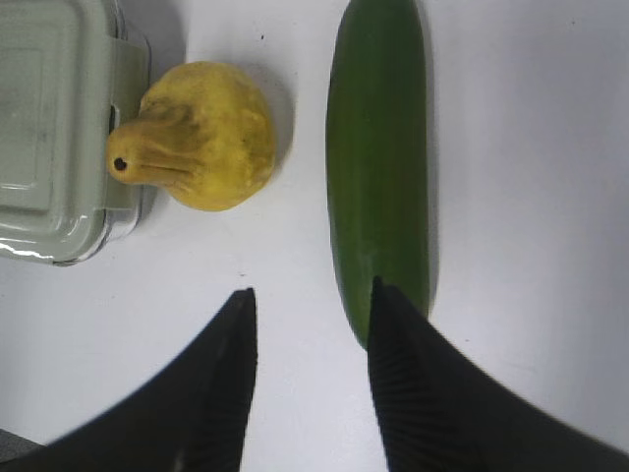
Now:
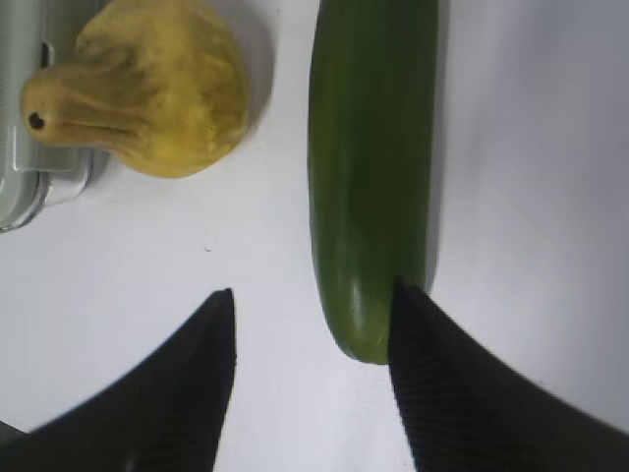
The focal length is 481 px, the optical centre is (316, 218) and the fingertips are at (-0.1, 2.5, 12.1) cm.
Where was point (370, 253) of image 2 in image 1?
[383, 261]
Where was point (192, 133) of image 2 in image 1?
[234, 171]
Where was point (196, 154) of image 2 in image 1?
[236, 189]
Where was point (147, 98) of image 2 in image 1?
[201, 145]
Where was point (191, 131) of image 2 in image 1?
[233, 170]
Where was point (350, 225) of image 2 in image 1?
[366, 238]
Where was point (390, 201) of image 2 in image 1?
[397, 216]
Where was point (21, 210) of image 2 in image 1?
[89, 244]
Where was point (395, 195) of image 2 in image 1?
[401, 211]
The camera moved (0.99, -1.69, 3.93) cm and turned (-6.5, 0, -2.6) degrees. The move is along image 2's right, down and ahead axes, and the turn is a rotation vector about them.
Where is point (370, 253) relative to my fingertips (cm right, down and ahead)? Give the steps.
Same point in image 1: (383, 261)
Lens distortion: small
With the camera's turn undone = (383, 261) rotated by (6.5, 0, 2.6) degrees = (382, 209)
Disparity in y = 209 - 253 = -44 px
Pixels from centre = 209 - 218 = -9 px
Depth = (focal length * move down - pixels from centre * move ahead) / disparity = (481 * (-1.69) - (-9) * 3.93) / (-44) = (-812.89 - (-35.37)) / (-44) = -777.52 / (-44) = 17.7 cm
Right of the camera = (x - centre x) * depth / focal length = (370 - 316) * 17.7 / 481 = 2.0 cm
Down from the camera = (y - centre y) * depth / focal length = (253 - 218) * 17.7 / 481 = 1.3 cm
From the fingertips = (right, down, depth) - fingertips = (2.0, 1.3, 17.7) - (-0.1, 2.5, 12.1) = (2.1, -1.2, 5.6) cm
Would closing now pinch that exact spot? no
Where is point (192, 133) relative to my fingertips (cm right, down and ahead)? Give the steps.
Same point in image 1: (234, 171)
Lens distortion: small
With the camera's turn undone = (234, 171) rotated by (6.5, 0, 2.6) degrees = (236, 111)
Disparity in x = 236 - 192 = 44 px
Pixels from centre = 236 - 316 = -80 px
Depth = (focal length * move right - pixels from centre * move ahead) / disparity = (481 * 0.99 - (-80) * 3.93) / 44 = (476.19 - (-314.4)) / 44 = 790.59 / 44 = 18.0 cm
Right of the camera = (x - centre x) * depth / focal length = (192 - 316) * 18.0 / 481 = -4.6 cm
Down from the camera = (y - centre y) * depth / focal length = (133 - 218) * 18.0 / 481 = -3.2 cm
From the fingertips = (right, down, depth) - fingertips = (-4.6, -3.2, 18.0) - (-0.1, 2.5, 12.1) = (-4.5, -5.7, 5.9) cm
Would closing now pinch that exact spot? no
